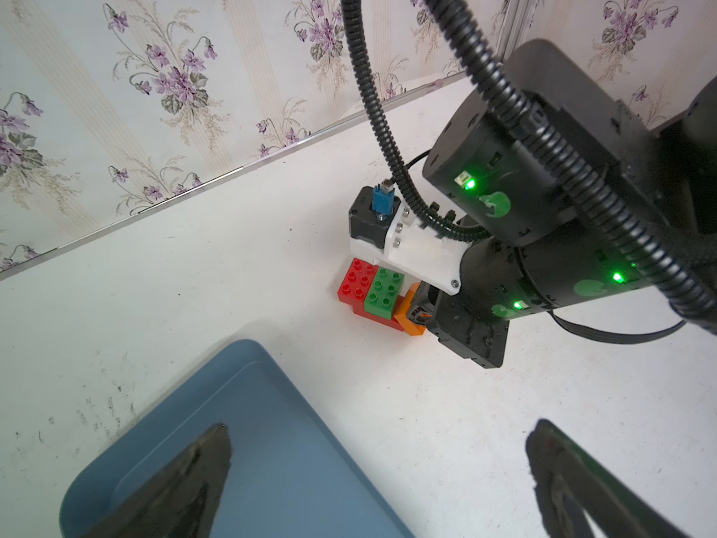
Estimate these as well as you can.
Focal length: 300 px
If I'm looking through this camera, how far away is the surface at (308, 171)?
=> The surface at (308, 171) sits about 19.8in away.
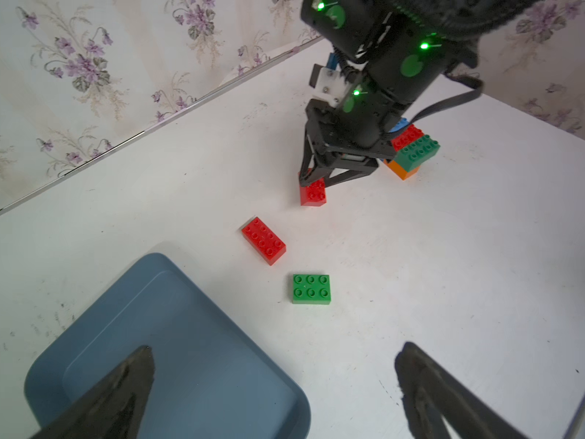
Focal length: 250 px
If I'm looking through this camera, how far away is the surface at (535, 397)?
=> The surface at (535, 397) sits about 11.1in away.
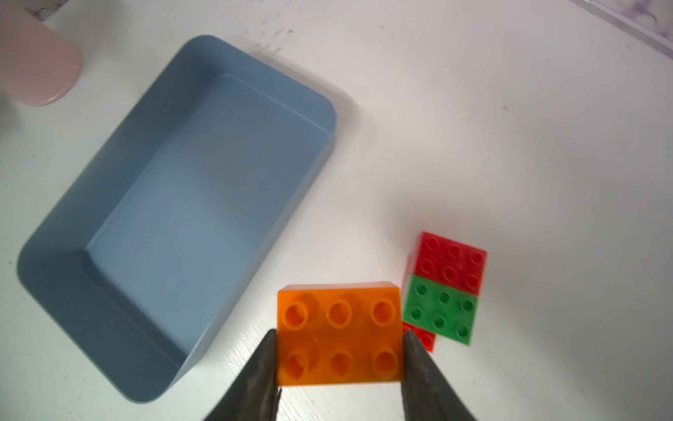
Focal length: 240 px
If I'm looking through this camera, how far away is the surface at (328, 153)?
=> The surface at (328, 153) sits about 9.4in away.
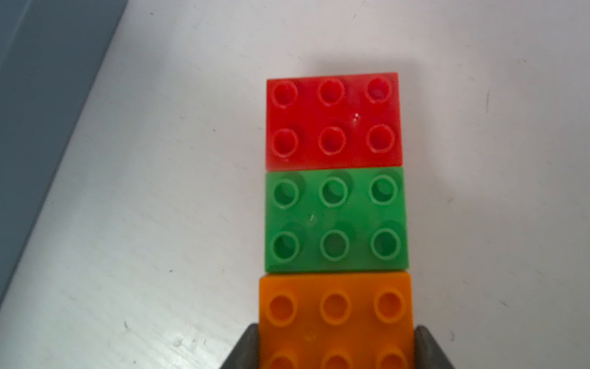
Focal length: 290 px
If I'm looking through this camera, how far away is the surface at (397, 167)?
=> The surface at (397, 167) sits about 3.6in away.
